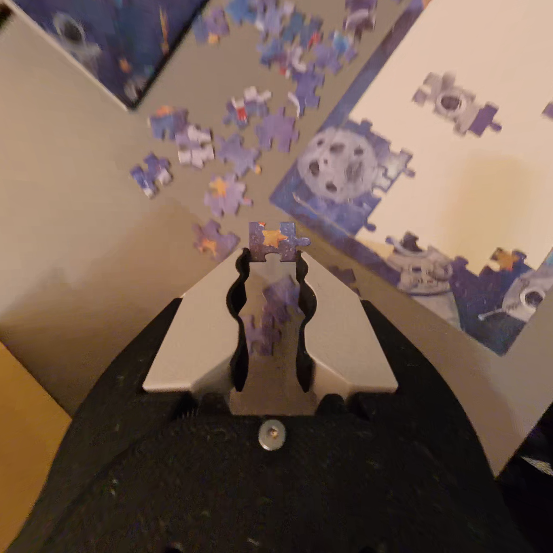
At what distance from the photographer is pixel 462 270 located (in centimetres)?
17.9

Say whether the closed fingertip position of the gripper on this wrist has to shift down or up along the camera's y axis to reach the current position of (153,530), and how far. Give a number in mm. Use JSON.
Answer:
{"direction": "down", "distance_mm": 56}

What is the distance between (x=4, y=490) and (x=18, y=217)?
21.0 cm

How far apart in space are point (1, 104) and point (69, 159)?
0.094 meters

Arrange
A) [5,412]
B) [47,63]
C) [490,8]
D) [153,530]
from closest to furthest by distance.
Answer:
1. [153,530]
2. [5,412]
3. [490,8]
4. [47,63]

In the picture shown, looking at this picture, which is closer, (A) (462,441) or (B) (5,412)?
(A) (462,441)

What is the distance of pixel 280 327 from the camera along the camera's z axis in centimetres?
18.7

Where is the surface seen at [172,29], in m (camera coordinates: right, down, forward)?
(-0.092, -0.217, 0.204)

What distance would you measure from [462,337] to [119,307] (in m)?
0.276

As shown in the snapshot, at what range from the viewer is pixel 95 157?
21.1cm

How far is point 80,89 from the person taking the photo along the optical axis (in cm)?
21.8

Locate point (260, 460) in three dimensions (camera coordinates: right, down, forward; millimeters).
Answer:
(-3, 37, 46)

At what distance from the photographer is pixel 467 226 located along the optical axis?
0.596ft

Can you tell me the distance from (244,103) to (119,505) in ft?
0.828

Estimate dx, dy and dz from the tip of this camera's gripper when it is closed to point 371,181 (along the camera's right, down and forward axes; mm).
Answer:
(78, -63, 38)

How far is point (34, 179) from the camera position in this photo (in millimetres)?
214

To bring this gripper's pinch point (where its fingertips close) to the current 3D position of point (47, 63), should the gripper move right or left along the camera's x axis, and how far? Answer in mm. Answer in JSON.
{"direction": "left", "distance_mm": 219}

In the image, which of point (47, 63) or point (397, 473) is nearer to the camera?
point (397, 473)

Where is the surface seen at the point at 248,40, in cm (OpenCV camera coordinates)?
(-2.6, -21.3, 20.9)

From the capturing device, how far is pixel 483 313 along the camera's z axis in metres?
0.176

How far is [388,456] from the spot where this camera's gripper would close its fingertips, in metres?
0.119

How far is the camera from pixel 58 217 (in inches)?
8.24

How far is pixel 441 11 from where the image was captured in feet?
0.643

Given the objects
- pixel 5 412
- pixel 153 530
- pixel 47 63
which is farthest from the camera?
pixel 47 63

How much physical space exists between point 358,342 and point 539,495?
0.348 meters

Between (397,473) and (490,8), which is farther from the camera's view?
(490,8)

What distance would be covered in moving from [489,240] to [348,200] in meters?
0.112
